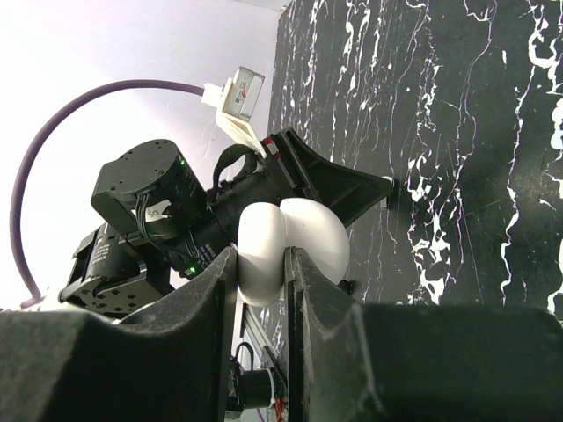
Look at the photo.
Operator: quick q: pixel (89, 280) under 20 inches from the cam? (yes/no)
Robot: yes
Operator: What's the distance between pixel (333, 317) and pixel (343, 173)?
Robot: around 9.8 inches
Operator: Of pixel (343, 173) and pixel (486, 41), which lies nearer to the camera?
Robot: pixel (486, 41)
Operator: Is the separation between pixel (333, 317) and the camera under 6 inches? (yes/no)
Robot: yes
